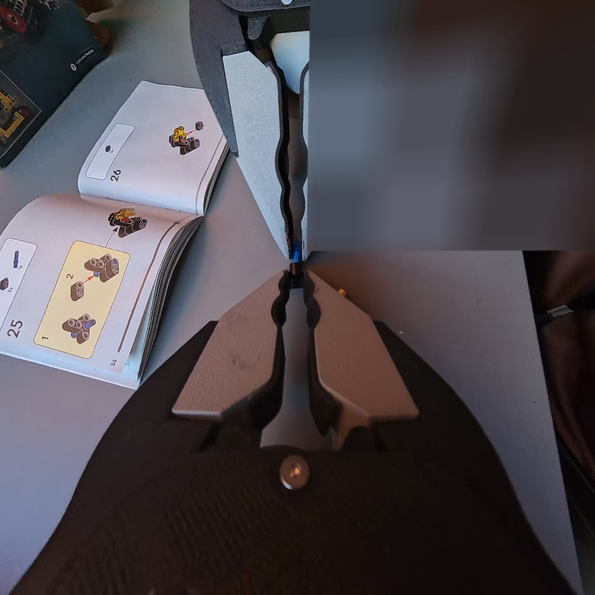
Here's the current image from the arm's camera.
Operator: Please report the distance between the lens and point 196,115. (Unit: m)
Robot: 0.205 metres
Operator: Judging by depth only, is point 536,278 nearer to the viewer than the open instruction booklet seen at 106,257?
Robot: no
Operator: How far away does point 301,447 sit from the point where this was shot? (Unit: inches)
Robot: 5.3 inches
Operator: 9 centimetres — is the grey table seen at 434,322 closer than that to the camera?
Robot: no
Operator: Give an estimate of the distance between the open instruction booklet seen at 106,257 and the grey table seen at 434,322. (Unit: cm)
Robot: 20.1 centimetres
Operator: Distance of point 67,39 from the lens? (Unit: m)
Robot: 0.206 metres
